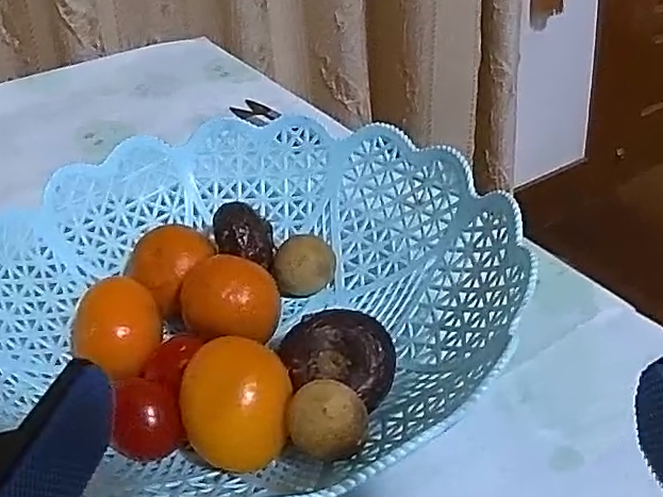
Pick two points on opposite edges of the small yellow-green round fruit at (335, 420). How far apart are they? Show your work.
Actual size: about 2.4 cm
Opposite edges: (286, 420), (366, 420)
Size in pixels = 366 - 286 = 80 px
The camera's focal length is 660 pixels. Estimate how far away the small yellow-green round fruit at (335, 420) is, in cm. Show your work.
Distance from the camera = focal length * actual size / size in pixels = 660 * 2.4 / 80 = 19.8 cm
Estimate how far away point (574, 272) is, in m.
0.287
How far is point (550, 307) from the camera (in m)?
0.269
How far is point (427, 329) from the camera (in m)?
0.244
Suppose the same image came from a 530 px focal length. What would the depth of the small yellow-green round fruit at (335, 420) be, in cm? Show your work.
Distance from the camera = focal length * actual size / size in pixels = 530 * 2.4 / 80 = 15.9 cm
